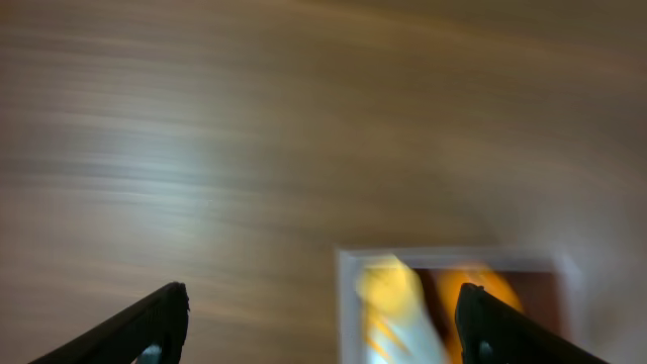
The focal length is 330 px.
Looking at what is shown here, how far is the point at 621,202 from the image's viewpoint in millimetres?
377

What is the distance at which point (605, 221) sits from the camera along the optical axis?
14.71 inches

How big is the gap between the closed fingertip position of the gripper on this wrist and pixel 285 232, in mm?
274

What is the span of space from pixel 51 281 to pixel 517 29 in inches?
24.17

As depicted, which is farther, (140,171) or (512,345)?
(140,171)

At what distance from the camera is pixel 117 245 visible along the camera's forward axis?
0.360 meters

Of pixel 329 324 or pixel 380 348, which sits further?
pixel 329 324

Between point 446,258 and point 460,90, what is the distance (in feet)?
0.649

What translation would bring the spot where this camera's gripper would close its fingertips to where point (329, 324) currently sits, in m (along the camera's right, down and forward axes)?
(0.006, 0.118, 0.258)

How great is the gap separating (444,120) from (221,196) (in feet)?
0.891

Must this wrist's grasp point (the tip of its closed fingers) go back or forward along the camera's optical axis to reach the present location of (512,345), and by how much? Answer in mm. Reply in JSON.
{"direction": "back", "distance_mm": 27}

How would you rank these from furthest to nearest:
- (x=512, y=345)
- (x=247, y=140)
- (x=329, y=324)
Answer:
(x=247, y=140), (x=329, y=324), (x=512, y=345)

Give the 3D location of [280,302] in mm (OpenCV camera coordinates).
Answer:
(-48, 130, 355)

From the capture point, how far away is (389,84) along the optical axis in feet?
1.278

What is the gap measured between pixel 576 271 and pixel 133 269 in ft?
1.617

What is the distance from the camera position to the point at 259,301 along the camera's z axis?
13.98 inches

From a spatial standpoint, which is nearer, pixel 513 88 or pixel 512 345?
pixel 512 345

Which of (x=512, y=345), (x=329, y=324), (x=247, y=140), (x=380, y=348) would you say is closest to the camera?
(x=512, y=345)

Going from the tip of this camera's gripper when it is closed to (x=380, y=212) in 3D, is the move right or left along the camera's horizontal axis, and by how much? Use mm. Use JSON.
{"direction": "right", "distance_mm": 64}

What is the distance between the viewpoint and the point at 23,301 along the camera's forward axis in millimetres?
350

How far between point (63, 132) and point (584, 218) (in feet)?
2.000

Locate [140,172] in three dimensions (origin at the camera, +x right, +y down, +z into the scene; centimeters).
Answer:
(-21.0, -1.2, 37.1)

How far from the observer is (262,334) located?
351 millimetres

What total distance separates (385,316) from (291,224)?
5.60 inches

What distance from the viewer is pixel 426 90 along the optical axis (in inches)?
15.34

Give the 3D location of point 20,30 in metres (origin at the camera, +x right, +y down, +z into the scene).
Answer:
(-0.363, -0.182, 0.390)

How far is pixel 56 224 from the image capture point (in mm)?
361
